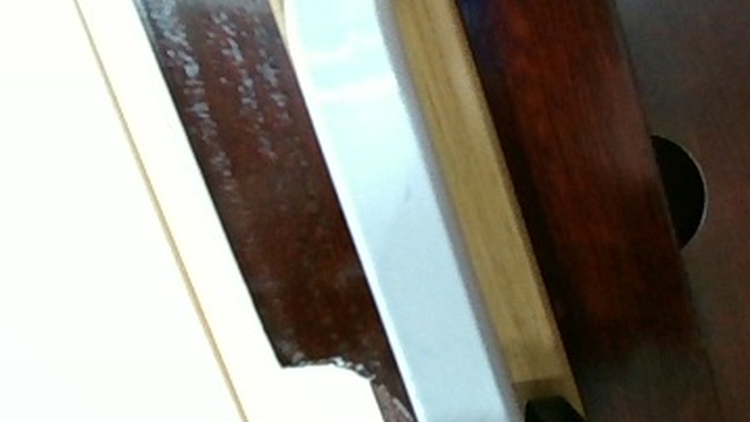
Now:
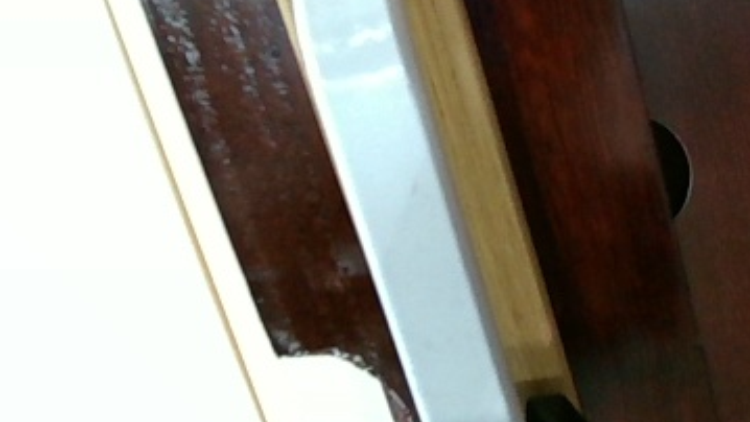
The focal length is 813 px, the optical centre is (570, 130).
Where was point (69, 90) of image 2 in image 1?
[54, 118]
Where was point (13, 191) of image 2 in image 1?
[0, 223]
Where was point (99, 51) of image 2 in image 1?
[83, 76]
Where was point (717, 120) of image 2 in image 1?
[732, 134]
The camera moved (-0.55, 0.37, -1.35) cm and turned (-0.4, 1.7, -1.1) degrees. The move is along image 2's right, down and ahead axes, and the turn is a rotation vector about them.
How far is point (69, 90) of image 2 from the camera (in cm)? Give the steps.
In image 1: (54, 118)
Lens distortion: small
Corrected for the turn = (54, 118) rotated by (0.4, -1.7, 1.1) degrees = (20, 102)
Disparity in x = 20 - 69 = -49 px
Pixels from centre = 20 - 570 = -550 px
Depth = (focal length · move right - pixels from centre · move ahead) / disparity = (813 · (-0.55) - (-550) · (-1.35)) / (-49) = (-447.15 - 742.5) / (-49) = -1189.65 / (-49) = 24.3 cm
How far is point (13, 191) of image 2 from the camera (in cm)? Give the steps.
In image 1: (0, 223)
Lens distortion: small
Corrected for the turn = (0, 223) rotated by (0.4, -1.7, 1.1) degrees = (-38, 208)
Disparity in x = -38 - 13 = -51 px
Pixels from centre = -38 - 570 = -608 px
Depth = (focal length · move right - pixels from centre · move ahead) / disparity = (813 · (-0.55) - (-608) · (-1.35)) / (-51) = (-447.15 - 820.8) / (-51) = -1267.95 / (-51) = 24.9 cm
